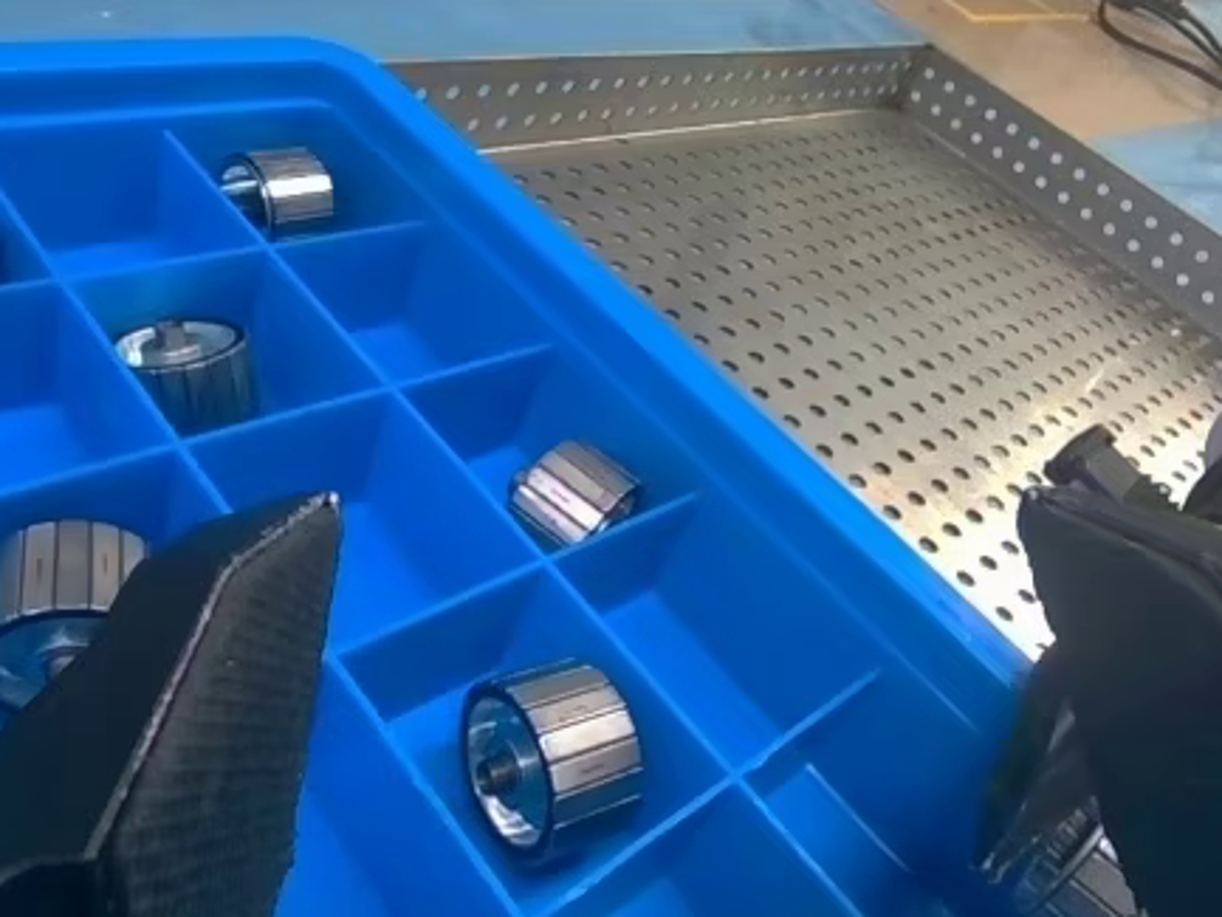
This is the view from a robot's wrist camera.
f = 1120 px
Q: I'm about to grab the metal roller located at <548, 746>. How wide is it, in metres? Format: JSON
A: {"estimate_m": 0.03}
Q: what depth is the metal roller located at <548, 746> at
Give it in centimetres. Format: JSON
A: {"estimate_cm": 19}
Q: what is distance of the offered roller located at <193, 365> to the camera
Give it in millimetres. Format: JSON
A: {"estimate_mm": 238}
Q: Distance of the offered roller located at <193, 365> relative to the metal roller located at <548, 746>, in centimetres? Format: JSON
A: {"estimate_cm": 11}
